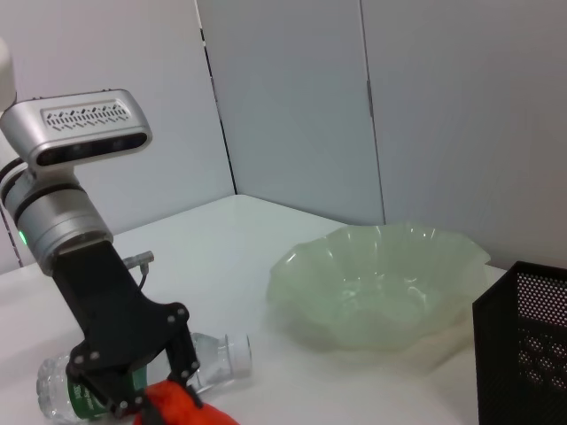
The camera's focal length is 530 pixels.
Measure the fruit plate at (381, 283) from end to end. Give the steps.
Physical size: about 20.8 cm
Opposite edges: (267, 293), (487, 282)
Size in the image = sqrt((487 - 267)^2 + (293 - 282)^2) = 220 px
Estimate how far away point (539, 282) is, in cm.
37.9
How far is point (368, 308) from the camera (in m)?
0.566
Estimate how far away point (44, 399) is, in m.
0.442
